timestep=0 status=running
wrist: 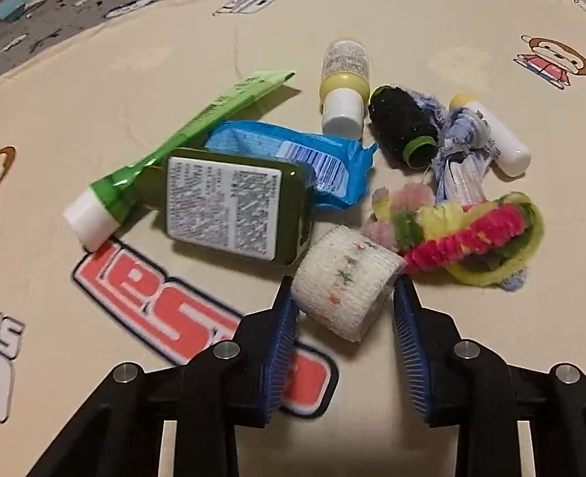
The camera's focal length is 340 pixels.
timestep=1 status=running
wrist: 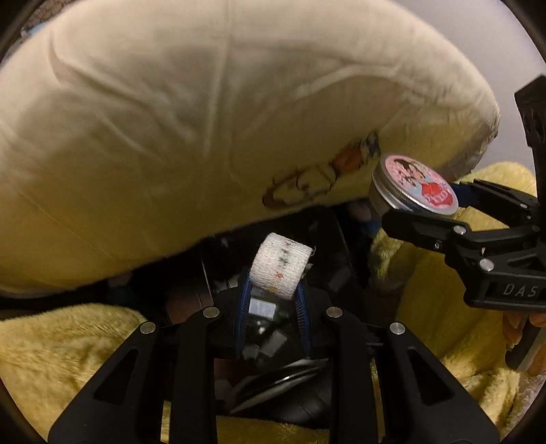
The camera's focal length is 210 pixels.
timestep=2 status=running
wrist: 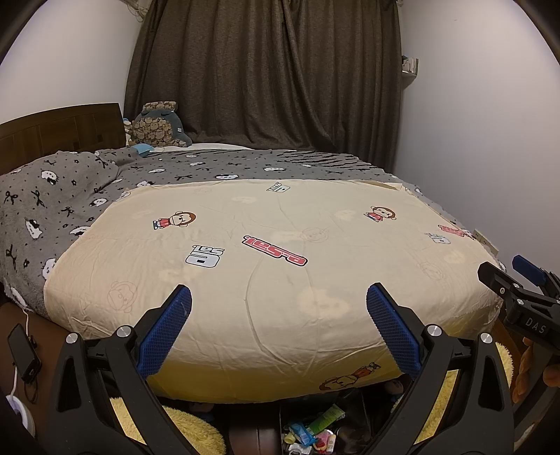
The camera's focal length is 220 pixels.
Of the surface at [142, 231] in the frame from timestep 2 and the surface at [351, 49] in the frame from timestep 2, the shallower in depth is the surface at [142, 231] in the frame from timestep 2.
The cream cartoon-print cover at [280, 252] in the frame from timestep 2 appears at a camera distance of 422 mm.
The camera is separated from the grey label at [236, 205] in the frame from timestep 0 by 128 mm.
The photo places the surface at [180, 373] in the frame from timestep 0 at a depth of 84 mm.
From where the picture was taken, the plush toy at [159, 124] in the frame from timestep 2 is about 1415 mm away.
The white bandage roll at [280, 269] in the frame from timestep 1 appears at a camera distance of 101 mm.
